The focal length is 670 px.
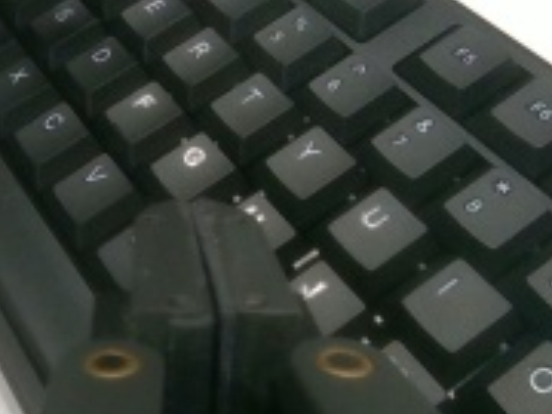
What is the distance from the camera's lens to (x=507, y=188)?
0.14m

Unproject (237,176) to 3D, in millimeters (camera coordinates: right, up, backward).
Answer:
(-8, 6, -138)

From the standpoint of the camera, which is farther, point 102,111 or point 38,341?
point 102,111

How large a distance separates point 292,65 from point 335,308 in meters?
0.06

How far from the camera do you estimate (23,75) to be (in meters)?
0.15

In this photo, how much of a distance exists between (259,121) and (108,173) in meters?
0.03

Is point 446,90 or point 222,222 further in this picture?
point 446,90

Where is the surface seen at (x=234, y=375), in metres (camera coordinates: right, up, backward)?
(-0.005, -0.019, -0.076)

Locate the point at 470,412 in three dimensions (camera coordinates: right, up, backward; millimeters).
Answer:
(31, -34, -118)

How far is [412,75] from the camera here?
0.15m

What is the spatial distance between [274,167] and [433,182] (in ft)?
0.10

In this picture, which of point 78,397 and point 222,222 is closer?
point 78,397

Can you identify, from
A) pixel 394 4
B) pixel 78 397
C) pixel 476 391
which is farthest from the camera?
pixel 394 4

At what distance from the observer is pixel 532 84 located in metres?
0.15

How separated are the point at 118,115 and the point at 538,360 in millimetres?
93

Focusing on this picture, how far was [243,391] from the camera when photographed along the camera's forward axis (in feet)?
0.25

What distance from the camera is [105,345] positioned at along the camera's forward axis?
69 millimetres

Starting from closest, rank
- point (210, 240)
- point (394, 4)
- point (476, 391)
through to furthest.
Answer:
point (210, 240), point (476, 391), point (394, 4)

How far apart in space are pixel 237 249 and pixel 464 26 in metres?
0.09

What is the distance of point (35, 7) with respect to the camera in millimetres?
165

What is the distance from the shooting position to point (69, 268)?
0.423ft

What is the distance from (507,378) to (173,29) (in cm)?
10.2

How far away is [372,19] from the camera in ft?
0.52
